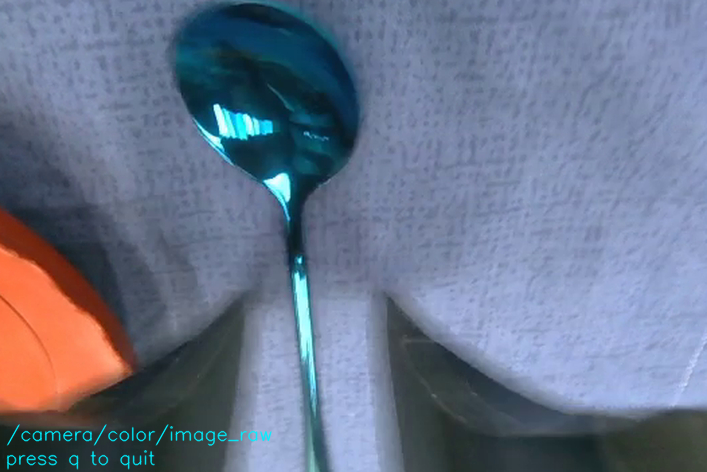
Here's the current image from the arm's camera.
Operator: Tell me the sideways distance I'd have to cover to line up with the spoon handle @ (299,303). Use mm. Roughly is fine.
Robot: Left 4 mm
